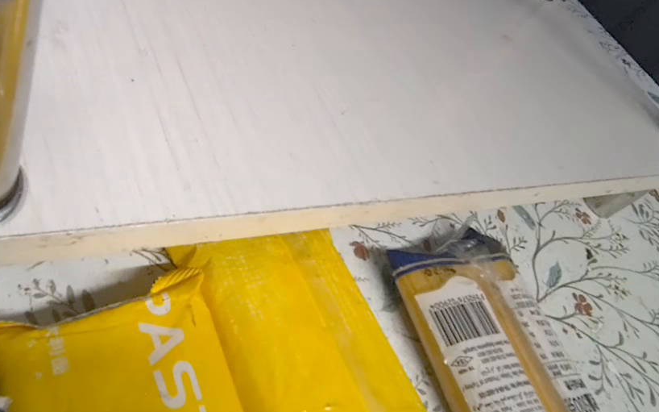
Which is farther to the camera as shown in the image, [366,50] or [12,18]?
[366,50]

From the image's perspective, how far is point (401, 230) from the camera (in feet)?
1.12

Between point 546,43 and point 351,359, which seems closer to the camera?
point 351,359

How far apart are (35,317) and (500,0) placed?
0.39 metres

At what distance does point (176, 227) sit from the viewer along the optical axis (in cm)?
17.2

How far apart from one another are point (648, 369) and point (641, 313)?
0.04m

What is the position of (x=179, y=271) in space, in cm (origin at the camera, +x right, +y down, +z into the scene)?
(-6.0, 2.5, 21.0)

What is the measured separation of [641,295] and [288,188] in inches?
12.95

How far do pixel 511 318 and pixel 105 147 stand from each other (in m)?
0.21

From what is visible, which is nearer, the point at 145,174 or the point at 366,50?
the point at 145,174

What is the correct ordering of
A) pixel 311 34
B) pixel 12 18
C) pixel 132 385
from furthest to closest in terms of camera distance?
pixel 311 34
pixel 132 385
pixel 12 18

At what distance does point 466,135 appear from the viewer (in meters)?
0.30

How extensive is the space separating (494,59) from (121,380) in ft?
0.97

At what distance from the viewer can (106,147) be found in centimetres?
16.9

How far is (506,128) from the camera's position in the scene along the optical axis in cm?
32.7

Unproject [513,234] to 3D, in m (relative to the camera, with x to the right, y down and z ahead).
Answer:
(0.112, 0.017, 0.401)

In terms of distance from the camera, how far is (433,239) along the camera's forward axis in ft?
1.15

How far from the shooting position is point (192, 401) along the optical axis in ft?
0.58

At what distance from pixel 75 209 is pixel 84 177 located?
1.2 cm

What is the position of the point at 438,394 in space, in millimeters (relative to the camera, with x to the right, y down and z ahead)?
(48, 85, 286)

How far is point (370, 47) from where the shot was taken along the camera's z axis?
0.30 metres

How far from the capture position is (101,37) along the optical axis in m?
0.20

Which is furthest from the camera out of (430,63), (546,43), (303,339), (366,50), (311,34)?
(546,43)
